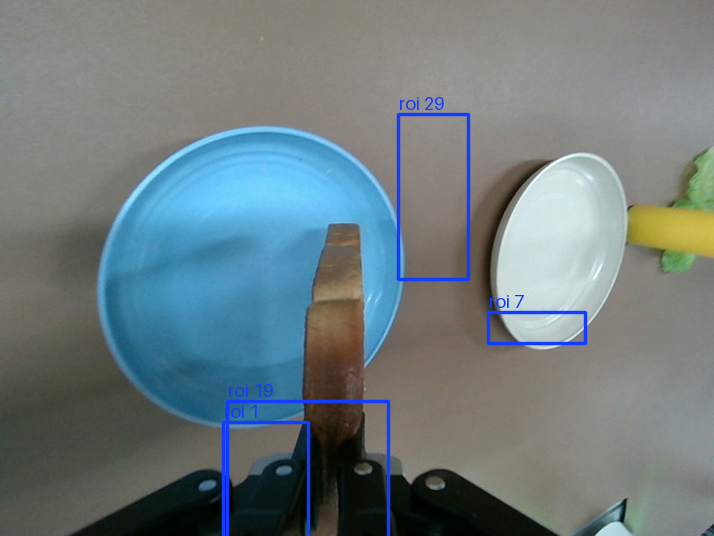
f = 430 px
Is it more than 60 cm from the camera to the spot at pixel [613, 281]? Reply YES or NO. NO
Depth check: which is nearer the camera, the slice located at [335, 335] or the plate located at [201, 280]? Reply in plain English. It looks like the slice is nearer.
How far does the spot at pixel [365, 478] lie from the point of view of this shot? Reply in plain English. It's 11.3 cm away.
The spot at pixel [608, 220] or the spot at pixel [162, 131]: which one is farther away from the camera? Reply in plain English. It would be the spot at pixel [608, 220].
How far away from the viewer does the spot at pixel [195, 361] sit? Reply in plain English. 28.4 cm from the camera.
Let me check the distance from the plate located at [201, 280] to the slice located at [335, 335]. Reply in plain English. About 16.3 cm, straight-line.
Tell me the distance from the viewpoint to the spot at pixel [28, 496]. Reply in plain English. Its depth is about 26.0 cm.
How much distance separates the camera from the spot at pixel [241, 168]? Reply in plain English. The spot at pixel [241, 168] sits about 26.8 cm away.
